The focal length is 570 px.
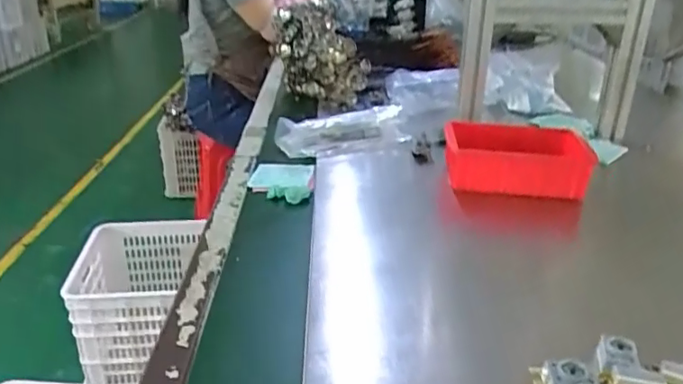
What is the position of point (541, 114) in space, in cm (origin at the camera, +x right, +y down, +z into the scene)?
(41.4, -16.2, 118.0)

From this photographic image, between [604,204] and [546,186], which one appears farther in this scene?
[604,204]

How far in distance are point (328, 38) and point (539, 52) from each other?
486 millimetres

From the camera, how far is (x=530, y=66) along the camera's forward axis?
1.207 m

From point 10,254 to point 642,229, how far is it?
2.189 metres

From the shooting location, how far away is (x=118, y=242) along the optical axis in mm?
1766

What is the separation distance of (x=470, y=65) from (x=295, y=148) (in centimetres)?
34.2

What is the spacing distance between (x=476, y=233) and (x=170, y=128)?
2076 mm

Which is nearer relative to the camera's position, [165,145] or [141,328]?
[141,328]

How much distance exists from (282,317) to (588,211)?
57.5 cm

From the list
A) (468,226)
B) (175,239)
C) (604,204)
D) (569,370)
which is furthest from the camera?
(175,239)

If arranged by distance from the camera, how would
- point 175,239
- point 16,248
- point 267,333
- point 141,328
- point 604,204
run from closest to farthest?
point 267,333, point 604,204, point 141,328, point 175,239, point 16,248

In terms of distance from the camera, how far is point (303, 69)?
1.361m

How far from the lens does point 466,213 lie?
2.793 ft

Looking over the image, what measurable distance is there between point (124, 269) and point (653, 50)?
5.993ft

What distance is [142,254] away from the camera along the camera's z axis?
178.7 cm

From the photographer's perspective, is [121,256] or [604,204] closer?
[604,204]

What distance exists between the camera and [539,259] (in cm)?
89.3

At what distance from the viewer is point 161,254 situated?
1790 mm

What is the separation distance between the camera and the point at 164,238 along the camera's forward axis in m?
1.755

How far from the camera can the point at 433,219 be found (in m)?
0.873

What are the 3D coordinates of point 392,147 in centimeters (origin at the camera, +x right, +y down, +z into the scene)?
(8.6, -7.6, 96.3)

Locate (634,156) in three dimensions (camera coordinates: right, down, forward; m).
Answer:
(0.507, -0.062, 0.983)
